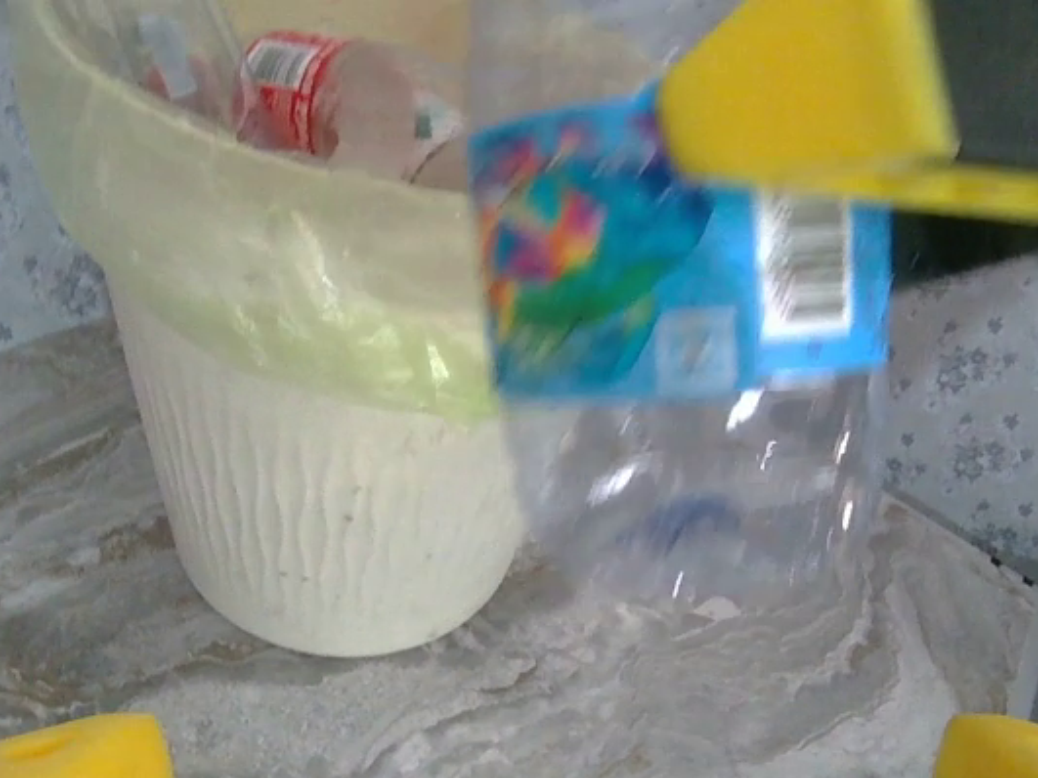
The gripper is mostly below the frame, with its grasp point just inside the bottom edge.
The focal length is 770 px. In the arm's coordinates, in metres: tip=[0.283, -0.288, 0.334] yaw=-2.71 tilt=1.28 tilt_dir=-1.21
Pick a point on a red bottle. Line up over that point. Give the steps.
Red bottle: pixel (302, 88)
Spot straight below the gripper: below the image
Gap right in the image ≈ -0.092 m
Gap up in the image ≈ 0.272 m
Image right, in the arm's axes = (cos(yaw), sin(yaw)) = (cos(-2.71), sin(-2.71)) = (-0.908, -0.418)
Image up, in the arm's axes = (-sin(yaw), cos(yaw)) = (0.418, -0.908)
Move = gap right · image right + gap up · image up = -0.092 · (-0.908, -0.418) + 0.272 · (0.418, -0.908) = (0.197, -0.209) m
Target = tip + move = (0.283, -0.288) + (0.197, -0.209) = (0.480, -0.497) m
Length of the move = √(0.197² + (-0.209)²) = 0.287 m
Lined up already (within 0.02 m)? 0.287 ≥ 0.02, so no
